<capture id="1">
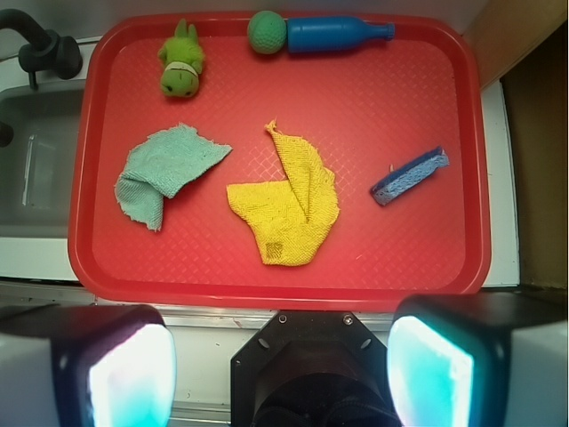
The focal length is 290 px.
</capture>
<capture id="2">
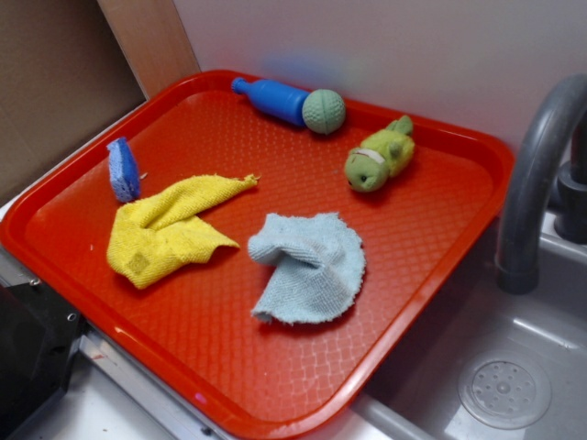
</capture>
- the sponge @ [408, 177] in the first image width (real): 2.2 centimetres
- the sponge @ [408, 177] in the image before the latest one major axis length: 7.4 centimetres
